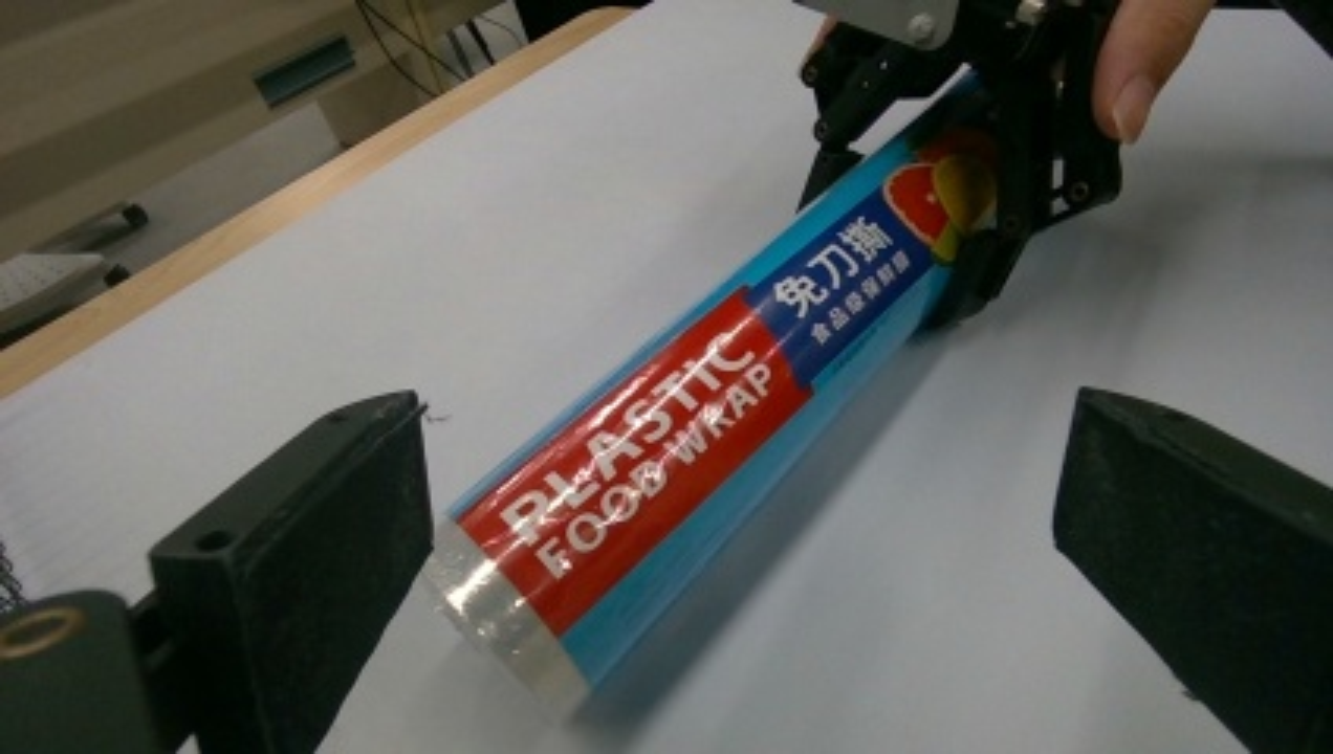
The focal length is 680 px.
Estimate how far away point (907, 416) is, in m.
0.236
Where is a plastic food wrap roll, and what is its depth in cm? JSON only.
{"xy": [586, 532], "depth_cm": 15.9}
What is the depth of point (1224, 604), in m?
0.071
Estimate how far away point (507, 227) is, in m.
0.361
